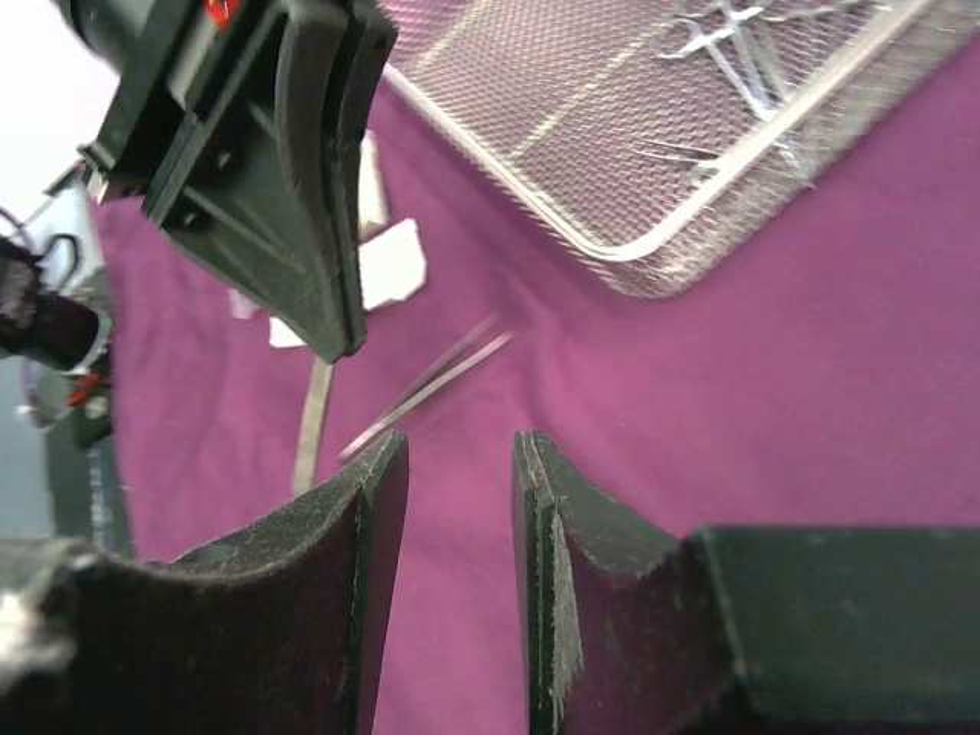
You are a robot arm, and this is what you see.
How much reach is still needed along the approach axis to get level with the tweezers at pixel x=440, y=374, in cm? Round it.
15 cm

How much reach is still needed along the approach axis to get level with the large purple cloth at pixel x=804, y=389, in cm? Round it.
9 cm

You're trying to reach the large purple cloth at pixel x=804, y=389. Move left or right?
Right

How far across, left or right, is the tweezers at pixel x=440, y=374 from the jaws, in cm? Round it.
2 cm to the left

